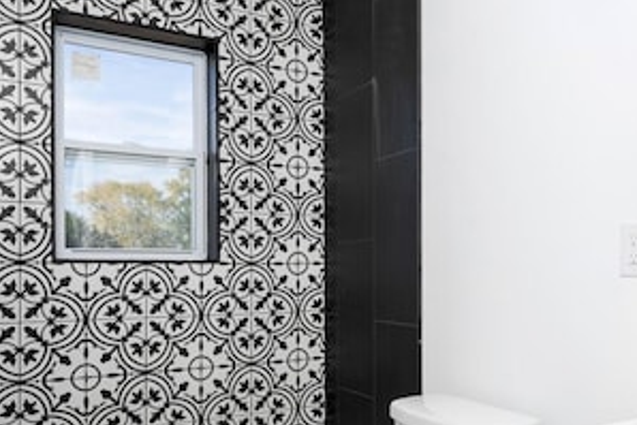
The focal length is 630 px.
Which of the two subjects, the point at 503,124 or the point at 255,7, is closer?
the point at 503,124

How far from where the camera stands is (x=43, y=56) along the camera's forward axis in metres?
2.42

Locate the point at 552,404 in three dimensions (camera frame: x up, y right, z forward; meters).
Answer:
(-0.51, 0.63, 1.59)

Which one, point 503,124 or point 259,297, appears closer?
point 503,124

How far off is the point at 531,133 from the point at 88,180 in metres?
1.66

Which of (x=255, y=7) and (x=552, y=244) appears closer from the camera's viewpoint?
(x=552, y=244)

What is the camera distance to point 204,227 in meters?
2.68

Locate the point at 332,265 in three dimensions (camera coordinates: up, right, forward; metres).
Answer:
(-0.24, 0.07, 2.75)

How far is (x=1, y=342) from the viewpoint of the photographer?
226 centimetres

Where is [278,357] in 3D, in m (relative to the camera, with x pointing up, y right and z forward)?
(-0.63, -0.16, 2.68)

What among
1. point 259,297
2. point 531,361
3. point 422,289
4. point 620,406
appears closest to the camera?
point 620,406

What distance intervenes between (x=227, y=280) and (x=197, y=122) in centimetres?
67

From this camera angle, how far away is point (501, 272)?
1813mm

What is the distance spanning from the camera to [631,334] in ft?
4.51

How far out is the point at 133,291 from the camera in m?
2.46

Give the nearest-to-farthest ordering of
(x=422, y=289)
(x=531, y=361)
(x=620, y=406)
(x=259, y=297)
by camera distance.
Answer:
1. (x=620, y=406)
2. (x=531, y=361)
3. (x=422, y=289)
4. (x=259, y=297)

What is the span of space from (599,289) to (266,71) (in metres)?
1.76

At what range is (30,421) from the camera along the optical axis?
228 centimetres

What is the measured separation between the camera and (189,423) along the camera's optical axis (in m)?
2.49

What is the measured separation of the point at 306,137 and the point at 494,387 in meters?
1.44

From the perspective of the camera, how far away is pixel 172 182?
2.68 meters

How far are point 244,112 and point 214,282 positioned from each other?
2.33 ft

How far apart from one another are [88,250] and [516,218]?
1.60 metres
